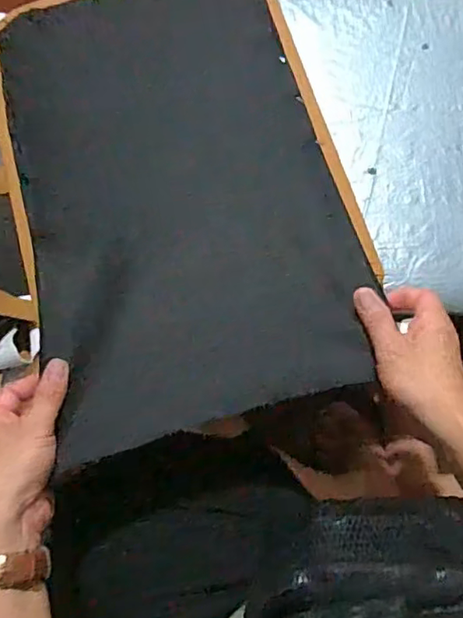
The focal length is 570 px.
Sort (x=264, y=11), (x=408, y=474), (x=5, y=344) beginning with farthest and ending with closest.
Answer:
(x=5, y=344) > (x=408, y=474) > (x=264, y=11)

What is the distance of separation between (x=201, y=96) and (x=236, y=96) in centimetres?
3.6

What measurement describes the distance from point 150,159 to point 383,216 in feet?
0.794

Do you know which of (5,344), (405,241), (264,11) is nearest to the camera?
(405,241)

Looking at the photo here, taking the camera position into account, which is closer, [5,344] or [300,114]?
[300,114]

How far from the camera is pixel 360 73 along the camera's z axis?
59.5 centimetres

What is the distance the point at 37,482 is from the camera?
0.453m

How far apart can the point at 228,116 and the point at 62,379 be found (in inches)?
12.28

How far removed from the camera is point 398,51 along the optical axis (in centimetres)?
60.3

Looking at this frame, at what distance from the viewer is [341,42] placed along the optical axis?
605 mm

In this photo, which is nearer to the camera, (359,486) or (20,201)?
(20,201)

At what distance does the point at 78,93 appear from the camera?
59.2cm

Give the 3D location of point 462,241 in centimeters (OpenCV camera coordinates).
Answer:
(22.9, -6.7, 55.0)

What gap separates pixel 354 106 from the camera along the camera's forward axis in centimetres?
58.4

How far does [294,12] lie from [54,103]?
27.8 centimetres

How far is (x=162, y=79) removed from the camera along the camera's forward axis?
607mm

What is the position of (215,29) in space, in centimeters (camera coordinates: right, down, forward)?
(-1.7, -30.7, 61.7)

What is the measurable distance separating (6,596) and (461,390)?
35.5cm

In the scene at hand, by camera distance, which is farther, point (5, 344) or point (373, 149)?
point (5, 344)

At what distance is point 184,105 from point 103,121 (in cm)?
8.4

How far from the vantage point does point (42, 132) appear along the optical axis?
22.51 inches

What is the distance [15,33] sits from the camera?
0.617 metres

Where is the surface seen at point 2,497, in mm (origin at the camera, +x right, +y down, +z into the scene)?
(-163, 134, 430)
